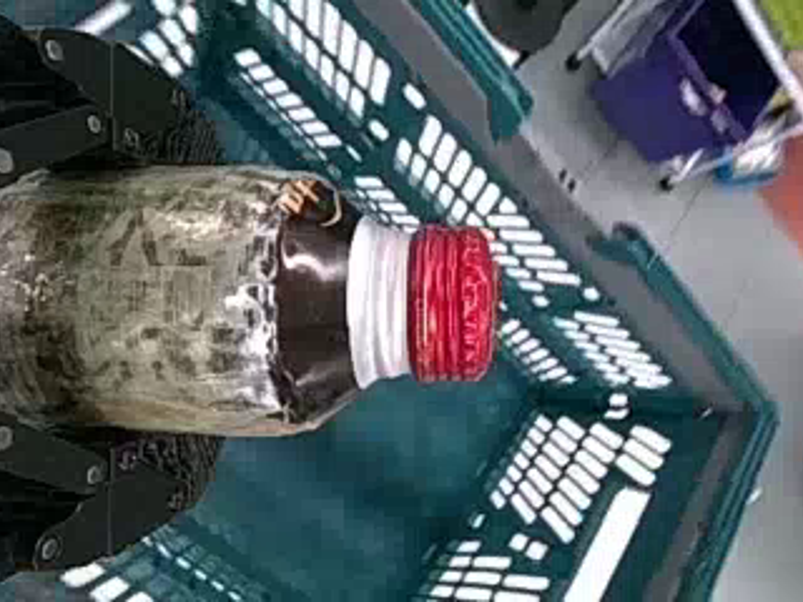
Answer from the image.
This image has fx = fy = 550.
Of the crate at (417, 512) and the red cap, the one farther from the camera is the crate.
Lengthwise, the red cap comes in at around 3.8 centimeters.
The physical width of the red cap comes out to 2.3 centimeters.
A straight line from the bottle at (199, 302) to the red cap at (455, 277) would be 5.9 centimeters long.
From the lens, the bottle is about 11.8 centimeters away.
